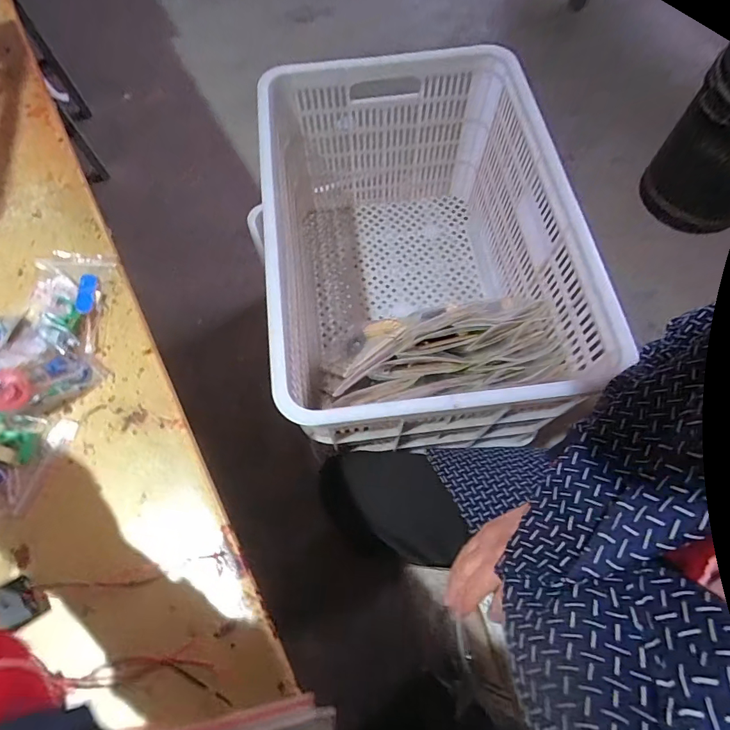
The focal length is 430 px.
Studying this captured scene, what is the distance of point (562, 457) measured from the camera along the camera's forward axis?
0.307 metres

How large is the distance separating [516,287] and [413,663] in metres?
0.762

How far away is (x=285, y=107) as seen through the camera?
0.684 meters

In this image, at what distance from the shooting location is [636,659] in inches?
7.83

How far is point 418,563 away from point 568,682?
0.365 m

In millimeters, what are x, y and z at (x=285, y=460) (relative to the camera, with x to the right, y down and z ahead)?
(-220, 266, 1194)

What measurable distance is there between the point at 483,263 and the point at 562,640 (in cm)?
75.9

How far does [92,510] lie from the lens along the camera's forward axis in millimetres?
348

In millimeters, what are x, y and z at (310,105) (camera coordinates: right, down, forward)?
(-93, -446, 738)

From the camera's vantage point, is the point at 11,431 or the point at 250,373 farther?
the point at 250,373

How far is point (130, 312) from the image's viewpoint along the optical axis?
41.4cm

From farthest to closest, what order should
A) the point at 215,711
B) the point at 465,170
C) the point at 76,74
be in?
the point at 76,74 → the point at 465,170 → the point at 215,711

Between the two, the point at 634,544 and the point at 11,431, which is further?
the point at 11,431

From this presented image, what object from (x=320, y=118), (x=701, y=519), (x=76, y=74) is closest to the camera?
(x=701, y=519)

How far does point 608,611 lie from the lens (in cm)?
22.1

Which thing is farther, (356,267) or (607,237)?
(607,237)

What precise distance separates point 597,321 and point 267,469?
918 millimetres

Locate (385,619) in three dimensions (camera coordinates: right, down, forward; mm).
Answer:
(43, 525, 887)

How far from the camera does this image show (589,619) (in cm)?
22.1

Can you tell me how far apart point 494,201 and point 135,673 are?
843mm

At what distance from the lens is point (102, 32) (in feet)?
3.957

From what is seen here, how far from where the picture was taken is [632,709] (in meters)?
0.179

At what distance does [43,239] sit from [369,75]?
22.05 inches
